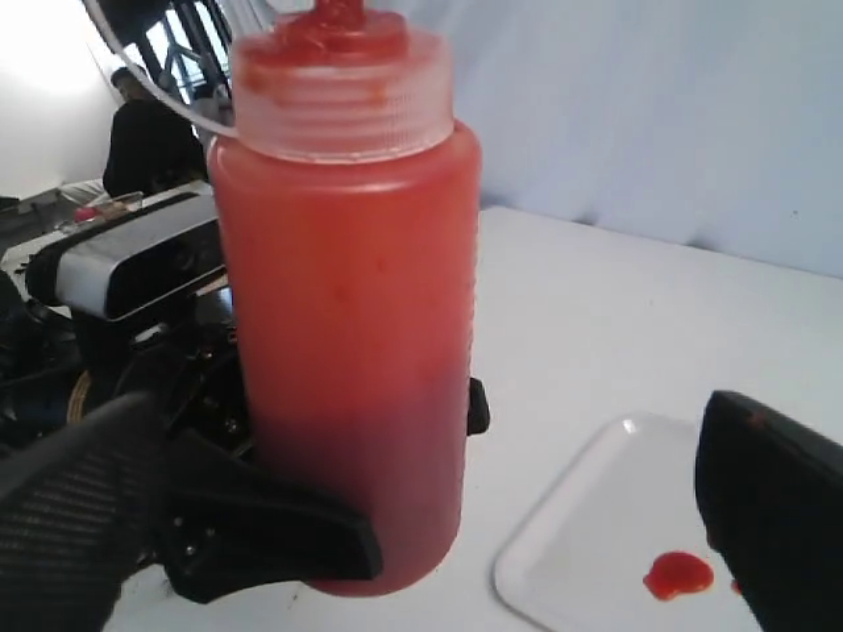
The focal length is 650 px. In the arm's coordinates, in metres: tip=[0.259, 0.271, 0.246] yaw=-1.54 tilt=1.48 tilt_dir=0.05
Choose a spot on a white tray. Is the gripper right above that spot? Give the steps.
White tray: at (586, 540)
Spot straight below the gripper: below the image
Offset right in the image ≈ 0.038 m
Offset up in the image ≈ 0.226 m
Image right, in the arm's axes = (cos(yaw), sin(yaw)) = (cos(-1.54), sin(-1.54)) = (0.031, -1.000)
Image up, in the arm's axes = (-sin(yaw), cos(yaw)) = (1.000, 0.031)
Move = offset right × image right + offset up × image up = 0.038 × (0.031, -1.000) + 0.226 × (1.000, 0.031) = (0.227, -0.031) m
New position = tip + move = (0.259, 0.271) + (0.227, -0.031) = (0.486, 0.240) m
Length of the move = √(0.227² + (-0.031)²) = 0.229 m
Lined up (within 0.02 m)? 0.229 ≥ 0.02, so no
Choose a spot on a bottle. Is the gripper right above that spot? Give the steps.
Bottle: at (349, 329)
Spot straight below the gripper: below the image
Offset right in the image ≈ -0.016 m
Offset up in the image ≈ 0.042 m
Image right, in the arm's axes = (cos(yaw), sin(yaw)) = (cos(-1.54), sin(-1.54)) = (0.031, -1.000)
Image up, in the arm's axes = (-sin(yaw), cos(yaw)) = (1.000, 0.031)
Move = offset right × image right + offset up × image up = -0.016 × (0.031, -1.000) + 0.042 × (1.000, 0.031) = (0.042, 0.017) m
New position = tip + move = (0.259, 0.271) + (0.042, 0.017) = (0.301, 0.288) m
Length of the move = √(0.042² + 0.017²) = 0.045 m
Lined up (within 0.02 m)? 0.045 ≥ 0.02, so no
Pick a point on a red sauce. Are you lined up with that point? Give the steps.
Red sauce: at (679, 576)
Spot straight below the gripper: below the image
Offset right in the image ≈ 0.084 m
Offset up in the image ≈ 0.186 m
Image right, in the arm's axes = (cos(yaw), sin(yaw)) = (cos(-1.54), sin(-1.54)) = (0.031, -1.000)
Image up, in the arm's axes = (-sin(yaw), cos(yaw)) = (1.000, 0.031)
Move = offset right × image right + offset up × image up = 0.084 × (0.031, -1.000) + 0.186 × (1.000, 0.031) = (0.189, -0.078) m
New position = tip + move = (0.259, 0.271) + (0.189, -0.078) = (0.448, 0.193) m
Length of the move = √(0.189² + (-0.078)²) = 0.204 m
Lined up (within 0.02 m)? 0.204 ≥ 0.02, so no
